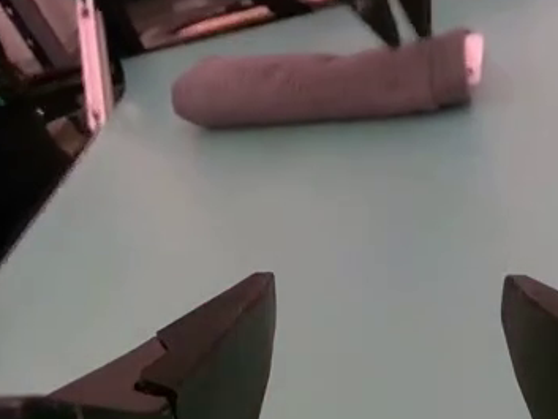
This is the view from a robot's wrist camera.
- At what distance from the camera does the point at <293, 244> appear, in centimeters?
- around 32.7cm
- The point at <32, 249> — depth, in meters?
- around 0.422m
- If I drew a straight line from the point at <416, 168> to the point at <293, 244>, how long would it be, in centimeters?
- around 10.2cm
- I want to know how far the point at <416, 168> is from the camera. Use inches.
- around 13.7in
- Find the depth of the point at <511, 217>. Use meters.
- around 0.282m
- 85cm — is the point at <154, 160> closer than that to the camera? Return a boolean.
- true
